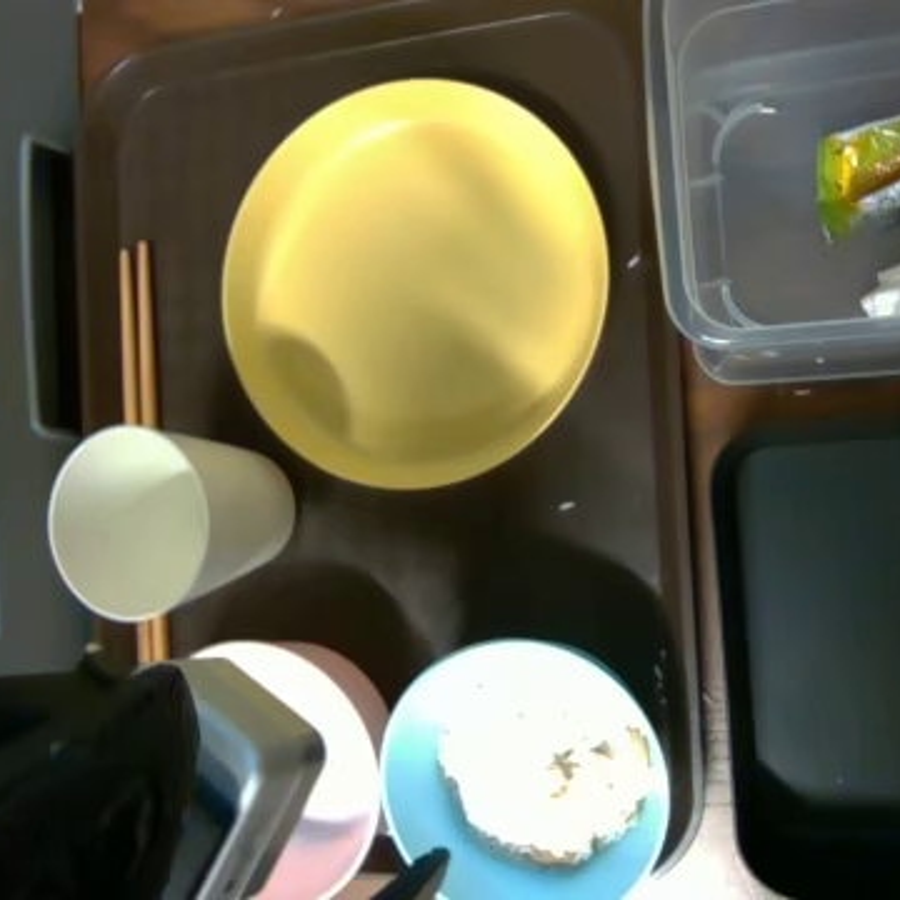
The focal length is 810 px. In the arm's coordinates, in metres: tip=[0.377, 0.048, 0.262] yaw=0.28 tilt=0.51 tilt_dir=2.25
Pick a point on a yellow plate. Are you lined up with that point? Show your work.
Yellow plate: at (416, 251)
Going straight down, the gripper lands at: (693, 550)
Offset right in the picture ≈ -0.129 m
Offset up in the picture ≈ 0.138 m
Picture right, in the arm's axes = (cos(yaw), sin(yaw)) = (cos(0.28), sin(0.28)) = (0.961, 0.276)
Picture up, in the arm's axes = (-sin(yaw), cos(yaw)) = (-0.276, 0.961)
Move = offset right × picture right + offset up × picture up = -0.129 × (0.961, 0.276) + 0.138 × (-0.276, 0.961) = (-0.162, 0.097) m
Goal = tip + move = (0.377, 0.048) + (-0.162, 0.097) = (0.215, 0.145) m
Length of the move = √((-0.162)² + 0.097²) = 0.189 m
Lined up (within 0.02 m)? 0.189 ≥ 0.02, so no
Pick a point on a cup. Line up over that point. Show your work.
Cup: at (173, 511)
Going straight down, the gripper lands at: (693, 550)
Offset right in the picture ≈ -0.201 m
Offset up in the picture ≈ 0.017 m
Picture right, in the arm's axes = (cos(yaw), sin(yaw)) = (cos(0.28), sin(0.28)) = (0.961, 0.276)
Picture up, in the arm's axes = (-sin(yaw), cos(yaw)) = (-0.276, 0.961)
Move = offset right × picture right + offset up × picture up = -0.201 × (0.961, 0.276) + 0.017 × (-0.276, 0.961) = (-0.198, -0.039) m
Goal = tip + move = (0.377, 0.048) + (-0.198, -0.039) = (0.179, 0.009) m
Length of the move = √((-0.198)² + (-0.039)²) = 0.202 m
Lined up before moving (within 0.02 m)? 0.202 ≥ 0.02, so no
